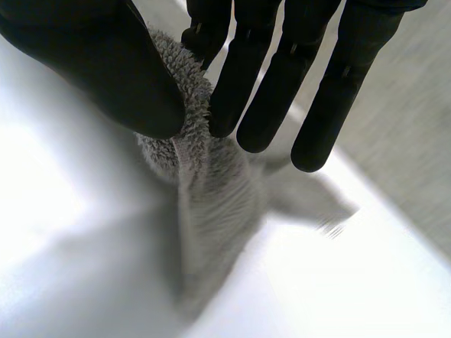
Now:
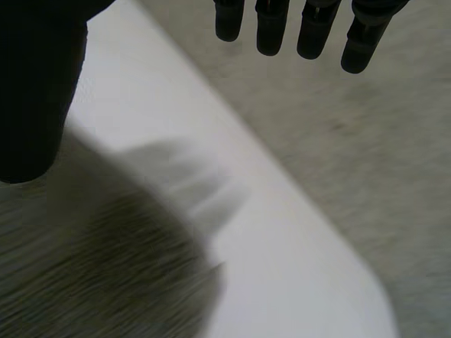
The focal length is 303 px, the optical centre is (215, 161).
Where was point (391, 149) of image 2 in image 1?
out of view
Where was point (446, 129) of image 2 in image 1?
out of view
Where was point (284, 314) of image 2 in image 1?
out of view
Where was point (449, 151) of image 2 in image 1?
out of view
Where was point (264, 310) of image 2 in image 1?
out of view
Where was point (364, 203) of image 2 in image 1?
out of view
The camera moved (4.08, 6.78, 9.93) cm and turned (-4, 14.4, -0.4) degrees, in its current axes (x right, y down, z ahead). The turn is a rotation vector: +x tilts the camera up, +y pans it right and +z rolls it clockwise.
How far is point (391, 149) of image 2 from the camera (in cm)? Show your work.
Match in image 1: out of view, so can't triangulate
Depth by eye ~ 42.5 cm
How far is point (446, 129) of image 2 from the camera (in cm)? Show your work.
Match in image 1: out of view, so can't triangulate
Depth by eye ~ 39.4 cm
